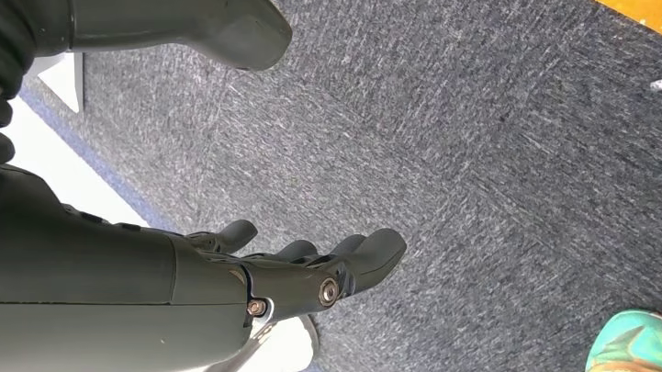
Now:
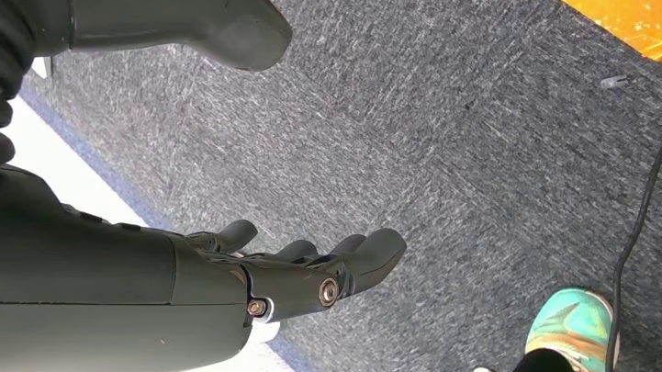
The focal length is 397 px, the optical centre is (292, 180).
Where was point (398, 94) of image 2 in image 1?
[427, 109]
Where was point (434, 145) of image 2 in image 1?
[469, 160]
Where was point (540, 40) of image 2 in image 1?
[578, 45]
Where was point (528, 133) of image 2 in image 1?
[571, 143]
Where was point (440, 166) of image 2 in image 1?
[476, 182]
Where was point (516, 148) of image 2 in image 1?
[558, 159]
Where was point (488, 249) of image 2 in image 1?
[533, 268]
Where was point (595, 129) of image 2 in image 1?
[647, 136]
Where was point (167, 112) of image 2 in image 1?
[194, 139]
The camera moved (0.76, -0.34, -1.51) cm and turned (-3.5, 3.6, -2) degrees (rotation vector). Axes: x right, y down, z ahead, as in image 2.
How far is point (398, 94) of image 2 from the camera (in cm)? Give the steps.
In image 1: (427, 109)
Lens distortion: small
With the camera's turn undone = (427, 109) rotated by (3.5, -3.6, 2) degrees = (404, 90)
Shift in x = 404 - 398 = 6 px, too small to triangulate
Depth by eye ≈ 70.7 cm
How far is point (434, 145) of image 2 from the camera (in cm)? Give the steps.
In image 1: (469, 160)
Lens distortion: small
With the camera's turn undone = (469, 160) rotated by (3.5, -3.6, 2) degrees = (442, 142)
Shift in x = 442 - 434 = 8 px, too small to triangulate
Depth by eye ≈ 71.3 cm
